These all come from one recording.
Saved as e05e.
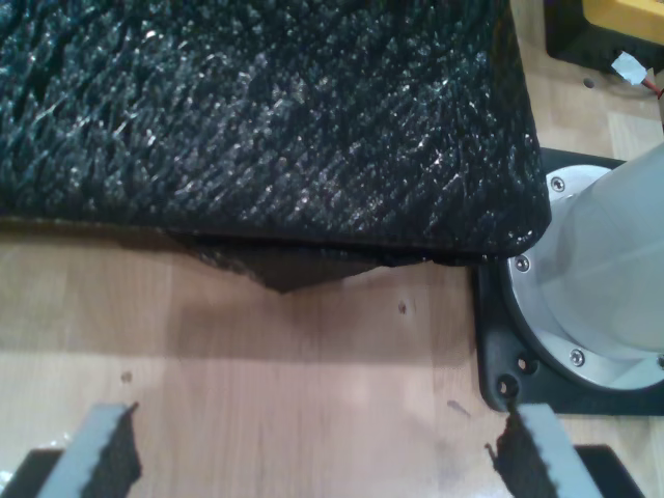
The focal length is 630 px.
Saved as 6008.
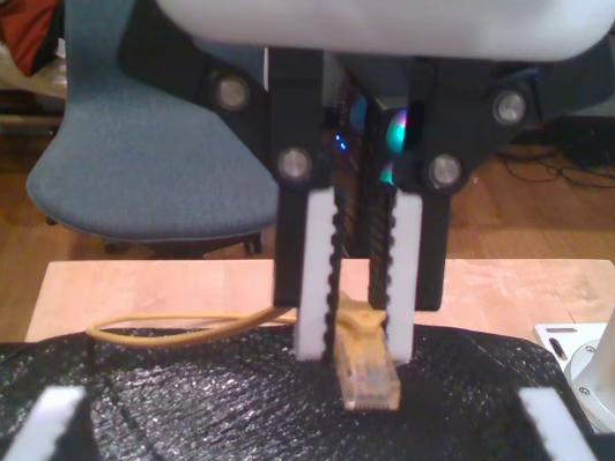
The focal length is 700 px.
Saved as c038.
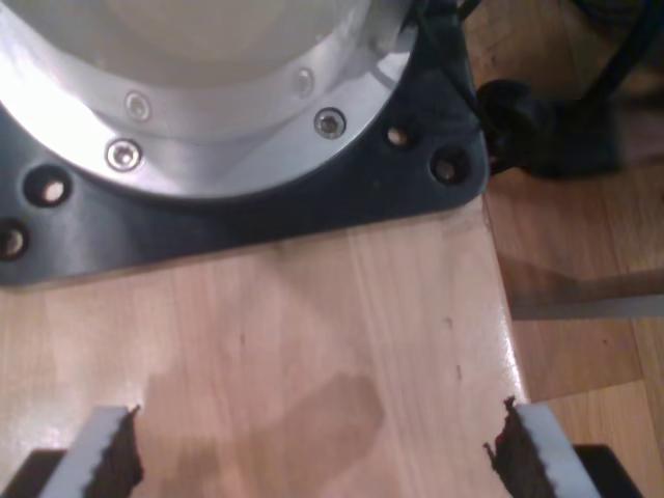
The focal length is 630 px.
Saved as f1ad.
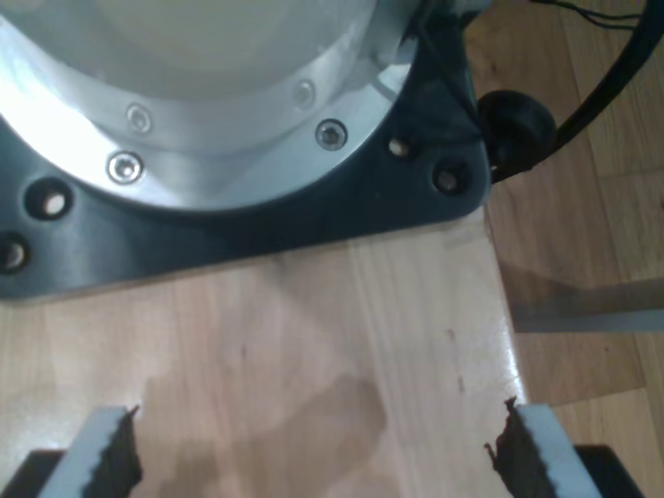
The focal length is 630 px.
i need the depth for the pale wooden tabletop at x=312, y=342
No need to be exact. roughly 18 cm
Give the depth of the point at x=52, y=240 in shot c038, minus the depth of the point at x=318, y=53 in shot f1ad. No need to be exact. 3 cm
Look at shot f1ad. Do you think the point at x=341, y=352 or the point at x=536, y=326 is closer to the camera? the point at x=341, y=352
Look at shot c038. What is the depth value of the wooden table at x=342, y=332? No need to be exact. roughly 18 cm
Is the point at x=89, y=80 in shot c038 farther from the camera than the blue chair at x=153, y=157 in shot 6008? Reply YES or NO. NO
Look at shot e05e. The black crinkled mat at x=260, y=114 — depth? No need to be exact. roughly 21 cm
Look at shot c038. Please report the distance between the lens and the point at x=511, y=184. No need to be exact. roughly 95 cm
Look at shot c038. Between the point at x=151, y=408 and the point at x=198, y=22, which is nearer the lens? the point at x=198, y=22
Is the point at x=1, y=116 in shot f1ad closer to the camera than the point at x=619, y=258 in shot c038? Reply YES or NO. YES
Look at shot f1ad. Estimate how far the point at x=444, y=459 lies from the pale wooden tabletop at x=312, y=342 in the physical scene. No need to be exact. roughly 5 cm
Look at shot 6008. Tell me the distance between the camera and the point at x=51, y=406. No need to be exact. roughly 13 cm
